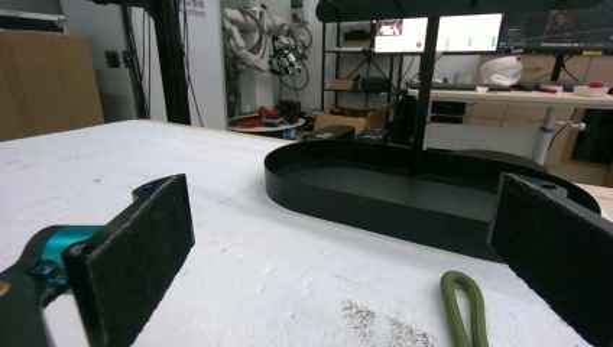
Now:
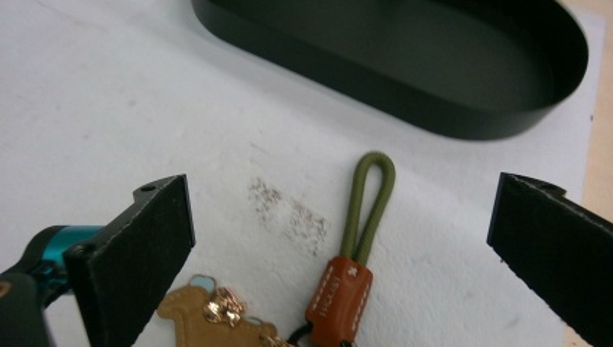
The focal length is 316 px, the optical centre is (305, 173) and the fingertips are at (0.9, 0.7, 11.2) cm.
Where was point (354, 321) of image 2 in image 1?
out of view
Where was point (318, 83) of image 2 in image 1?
[380, 233]
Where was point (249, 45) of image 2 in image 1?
[313, 209]
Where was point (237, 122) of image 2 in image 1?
[318, 260]
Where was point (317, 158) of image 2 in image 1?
[399, 283]
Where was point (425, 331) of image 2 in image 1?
out of view
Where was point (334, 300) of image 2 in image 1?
out of view
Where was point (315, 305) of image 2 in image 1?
out of view
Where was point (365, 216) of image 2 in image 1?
[468, 328]
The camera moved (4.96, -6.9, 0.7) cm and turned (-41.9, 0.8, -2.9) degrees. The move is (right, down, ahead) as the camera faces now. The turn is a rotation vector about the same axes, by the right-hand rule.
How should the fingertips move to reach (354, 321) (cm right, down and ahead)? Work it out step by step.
Match in image 1: out of view, so can't triangulate
Estimated depth ≈ 13.6 cm
Right of the camera = (x - centre x) × depth / focal length = (354 - 305) × 13.6 / 316 = 2.1 cm
Down from the camera = (y - centre y) × depth / focal length = (321 - 173) × 13.6 / 316 = 6.4 cm
Offset = (right, down, depth) - fingertips = (2.1, 6.4, 13.6) - (0.9, 0.7, 11.2) = (1.2, 5.7, 2.4) cm
Between the fingers? no
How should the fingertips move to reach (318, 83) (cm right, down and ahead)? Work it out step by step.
Match in image 1: (380, 233)
Lens distortion: small
Without the rotation = (380, 233) rotated by (41.9, -0.8, 2.9) degrees = (389, -13)
Disparity in y = -13 - 83 = -96 px
Pixels from centre = -13 - 173 = -186 px
Depth = (focal length × move down - pixels from centre × move ahead) / disparity = (316 × (-6.9) - (-186) × 0.7) / (-96) = (-2180.4 - (-130.2)) / (-96) = -2050.2 / (-96) = 21.4 cm
Right of the camera = (x - centre x) × depth / focal length = (318 - 305) × 21.4 / 316 = 0.9 cm
Down from the camera = (y - centre y) × depth / focal length = (83 - 173) × 21.4 / 316 = -6.1 cm
Offset = (right, down, depth) - fingertips = (0.9, -6.1, 21.4) - (0.9, 0.7, 11.2) = (0.0, -6.8, 10.2) cm
Between the fingers? no
